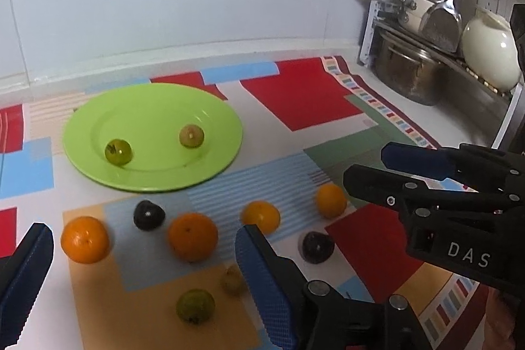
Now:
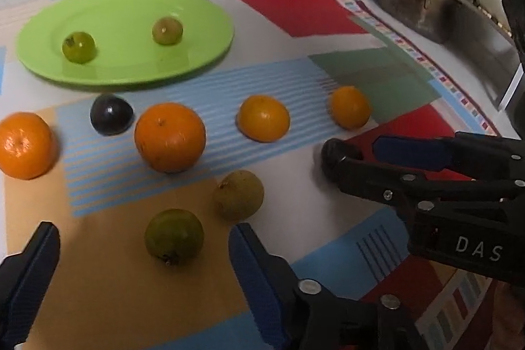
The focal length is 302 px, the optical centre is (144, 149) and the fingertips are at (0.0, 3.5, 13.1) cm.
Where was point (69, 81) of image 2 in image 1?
[114, 186]
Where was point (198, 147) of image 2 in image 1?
[212, 244]
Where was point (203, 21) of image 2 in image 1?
[219, 124]
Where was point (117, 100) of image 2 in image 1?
[154, 206]
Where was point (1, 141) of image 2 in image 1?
[71, 238]
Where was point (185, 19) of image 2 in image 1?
[205, 125]
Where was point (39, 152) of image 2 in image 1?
[99, 247]
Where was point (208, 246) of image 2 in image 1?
[218, 312]
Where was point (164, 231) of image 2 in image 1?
[189, 303]
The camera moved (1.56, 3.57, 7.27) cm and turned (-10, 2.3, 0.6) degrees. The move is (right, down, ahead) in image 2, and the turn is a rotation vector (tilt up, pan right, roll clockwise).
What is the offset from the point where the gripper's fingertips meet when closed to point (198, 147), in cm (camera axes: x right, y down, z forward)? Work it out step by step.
Match in image 1: (212, 244)
Lens distortion: too large to triangulate
Depth by eye ≈ 16.4 cm
Right of the camera = (x − centre x) × depth ÷ focal length = (198 − 144) × 16.4 ÷ 302 = 2.9 cm
Down from the camera = (y − centre y) × depth ÷ focal length = (147 − 149) × 16.4 ÷ 302 = -0.1 cm
From the fingertips = (right, down, depth) − fingertips = (2.9, -0.1, 16.4) − (0.0, 3.5, 13.1) = (2.9, -3.6, 3.3) cm
Would the fingertips close on that exact spot? no
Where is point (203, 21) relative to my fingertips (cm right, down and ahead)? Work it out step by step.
Match in image 1: (219, 124)
Lens distortion: too large to triangulate
Depth by eye ≈ 28.7 cm
Right of the camera ≈ 6.2 cm
Down from the camera ≈ -13.2 cm
From the fingertips = (right, down, depth) − fingertips = (6.2, -13.2, 28.7) − (0.0, 3.5, 13.1) = (6.2, -16.7, 15.6) cm
Would the fingertips close on that exact spot? no
